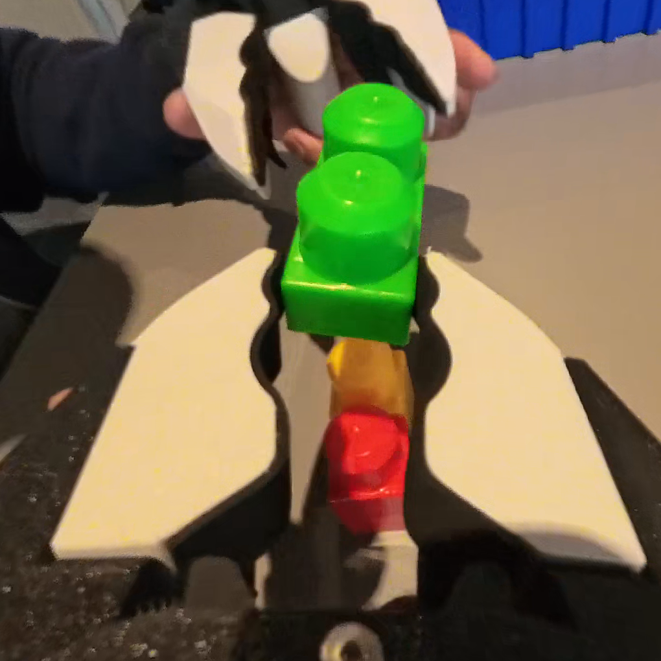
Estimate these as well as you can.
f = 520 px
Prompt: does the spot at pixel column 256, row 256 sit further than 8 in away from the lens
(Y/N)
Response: N.

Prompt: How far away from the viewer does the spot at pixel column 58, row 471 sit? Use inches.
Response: 2.9

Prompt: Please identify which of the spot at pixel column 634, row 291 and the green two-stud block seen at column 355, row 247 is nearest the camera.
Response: green two-stud block seen at column 355, row 247

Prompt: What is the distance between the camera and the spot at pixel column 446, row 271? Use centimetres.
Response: 11.7

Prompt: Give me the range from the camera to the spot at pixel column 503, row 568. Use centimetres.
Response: 6.7

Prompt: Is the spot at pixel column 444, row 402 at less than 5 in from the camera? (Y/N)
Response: Y.

